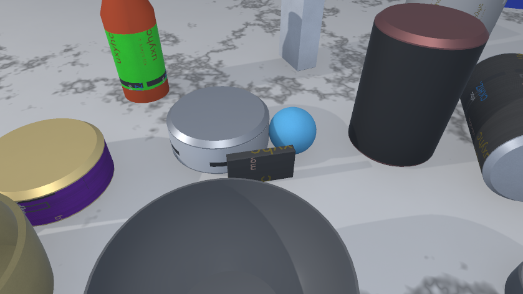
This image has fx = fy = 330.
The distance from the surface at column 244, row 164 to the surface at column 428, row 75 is 14 centimetres.
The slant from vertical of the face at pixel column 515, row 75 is 69°.
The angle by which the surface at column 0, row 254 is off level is 0°.
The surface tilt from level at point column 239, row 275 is 0°.
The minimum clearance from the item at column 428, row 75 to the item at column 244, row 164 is 6 centimetres.
